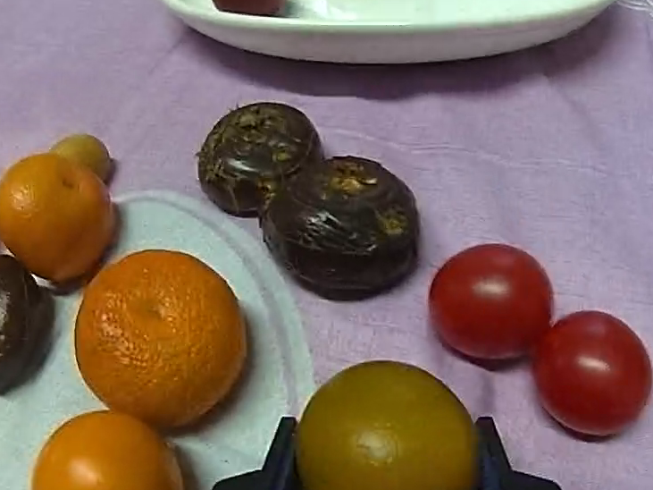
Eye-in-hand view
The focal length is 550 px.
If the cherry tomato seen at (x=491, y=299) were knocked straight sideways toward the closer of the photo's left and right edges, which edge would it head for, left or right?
right
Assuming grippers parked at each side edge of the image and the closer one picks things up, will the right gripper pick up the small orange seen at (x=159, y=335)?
no
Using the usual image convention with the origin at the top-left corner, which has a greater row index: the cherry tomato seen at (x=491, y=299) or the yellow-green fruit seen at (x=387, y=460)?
the yellow-green fruit
